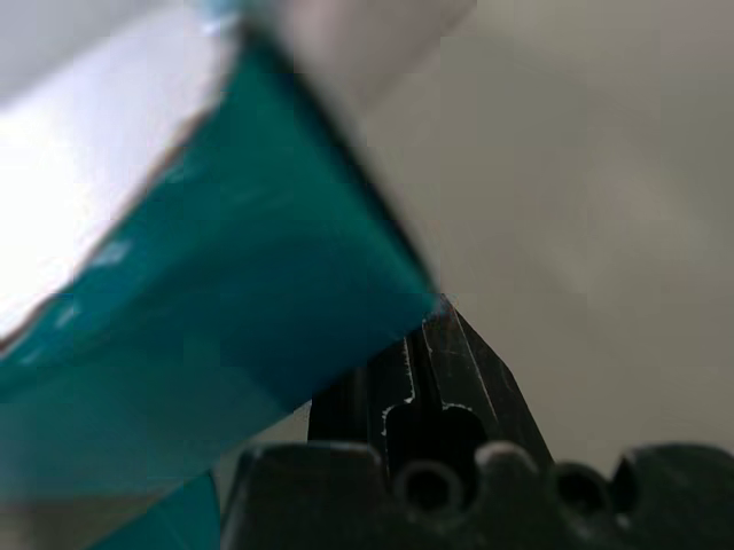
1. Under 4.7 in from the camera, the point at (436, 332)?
yes
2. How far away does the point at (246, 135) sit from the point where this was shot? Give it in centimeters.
That's 6.9 cm.
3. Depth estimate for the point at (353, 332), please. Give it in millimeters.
66 mm, roughly.
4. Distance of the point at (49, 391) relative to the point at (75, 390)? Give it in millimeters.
About 4 mm apart.
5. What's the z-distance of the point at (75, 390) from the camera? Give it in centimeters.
I'd say 7.3 cm.
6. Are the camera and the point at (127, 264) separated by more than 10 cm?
no
